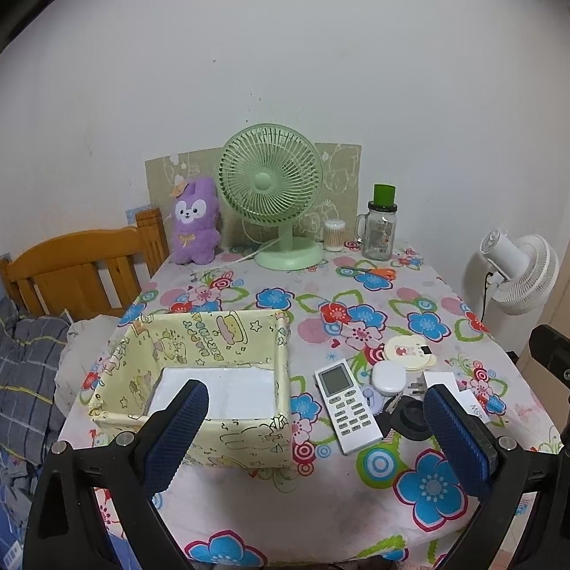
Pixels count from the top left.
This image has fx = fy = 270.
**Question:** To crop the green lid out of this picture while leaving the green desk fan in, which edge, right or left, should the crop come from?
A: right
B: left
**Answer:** A: right

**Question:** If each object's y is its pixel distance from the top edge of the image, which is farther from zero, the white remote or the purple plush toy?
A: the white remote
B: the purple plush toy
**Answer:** A: the white remote

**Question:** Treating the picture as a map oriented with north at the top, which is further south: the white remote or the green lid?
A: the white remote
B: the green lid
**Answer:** A: the white remote

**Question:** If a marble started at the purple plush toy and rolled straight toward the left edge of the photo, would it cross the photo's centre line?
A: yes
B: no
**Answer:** B: no

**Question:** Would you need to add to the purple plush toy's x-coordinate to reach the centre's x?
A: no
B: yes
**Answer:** B: yes

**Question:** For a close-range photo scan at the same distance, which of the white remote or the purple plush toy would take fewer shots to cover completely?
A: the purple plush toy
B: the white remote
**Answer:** B: the white remote

